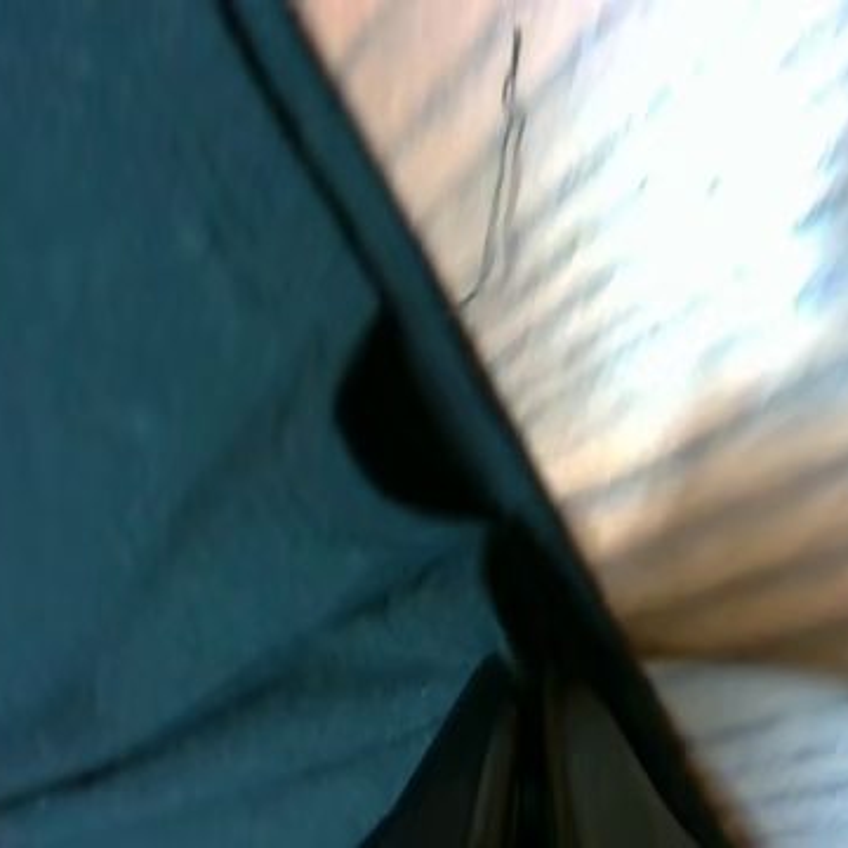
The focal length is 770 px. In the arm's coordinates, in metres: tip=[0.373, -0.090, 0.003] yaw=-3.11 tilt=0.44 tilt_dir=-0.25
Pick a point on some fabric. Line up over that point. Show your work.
Fabric: pixel (140, 637)
Going straight down, the gripper lands at: (563, 648)
Offset right in the picture ≈ -0.093 m
Offset up in the picture ≈ -0.026 m
Picture right, in the arm's axes = (cos(yaw), sin(yaw)) = (cos(-3.11), sin(-3.11)) = (-1.000, -0.032)
Picture up, in the arm's axes = (-sin(yaw), cos(yaw)) = (0.032, -1.000)
Move = offset right × picture right + offset up × picture up = -0.093 × (-1.000, -0.032) + (-0.026) × (0.032, -1.000) = (0.092, 0.029) m
Target = tip + move = (0.373, -0.090) + (0.092, 0.029) = (0.465, -0.061) m
Distance to move = √(0.092² + 0.029²) = 0.096 m
Already lined up (within 0.02 m)? 0.096 ≥ 0.02, so no
